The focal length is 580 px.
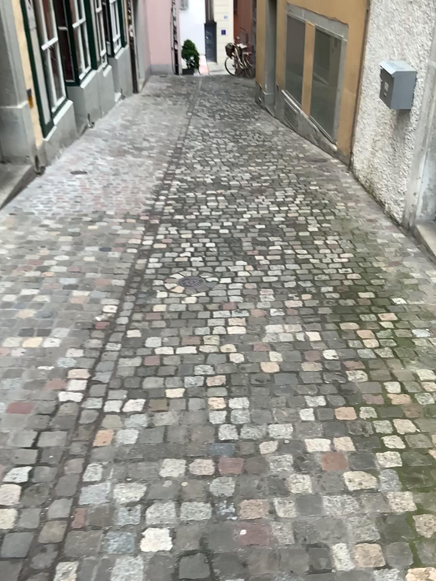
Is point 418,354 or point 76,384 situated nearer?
point 76,384

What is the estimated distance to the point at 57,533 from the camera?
1952 millimetres

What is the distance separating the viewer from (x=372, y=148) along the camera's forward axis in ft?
16.2

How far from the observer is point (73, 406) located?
8.45ft

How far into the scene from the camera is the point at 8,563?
1.84m

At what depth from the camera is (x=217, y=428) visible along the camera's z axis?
8.00 feet

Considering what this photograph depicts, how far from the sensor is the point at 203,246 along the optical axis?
4356mm

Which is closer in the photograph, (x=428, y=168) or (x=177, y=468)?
(x=177, y=468)

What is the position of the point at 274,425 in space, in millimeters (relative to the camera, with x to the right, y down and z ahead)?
(239, 569, 2444)

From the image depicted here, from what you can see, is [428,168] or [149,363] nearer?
[149,363]

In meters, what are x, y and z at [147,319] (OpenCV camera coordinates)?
(-0.41, 0.17, 3.33)

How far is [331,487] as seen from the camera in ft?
6.90

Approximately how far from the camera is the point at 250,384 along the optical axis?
2723 mm

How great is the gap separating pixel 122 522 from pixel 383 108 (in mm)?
3871

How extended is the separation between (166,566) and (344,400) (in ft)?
3.67

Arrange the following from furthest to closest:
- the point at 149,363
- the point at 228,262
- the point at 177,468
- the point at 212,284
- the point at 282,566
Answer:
the point at 228,262 > the point at 212,284 > the point at 149,363 > the point at 177,468 > the point at 282,566

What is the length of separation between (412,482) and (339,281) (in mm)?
1819

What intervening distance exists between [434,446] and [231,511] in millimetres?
863

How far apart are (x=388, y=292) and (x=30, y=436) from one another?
2.27 m

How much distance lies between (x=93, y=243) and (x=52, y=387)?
1.85 metres

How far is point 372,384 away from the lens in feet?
8.82

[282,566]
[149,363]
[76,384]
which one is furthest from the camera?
[149,363]

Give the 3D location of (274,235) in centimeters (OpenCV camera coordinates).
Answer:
(44, -43, 454)
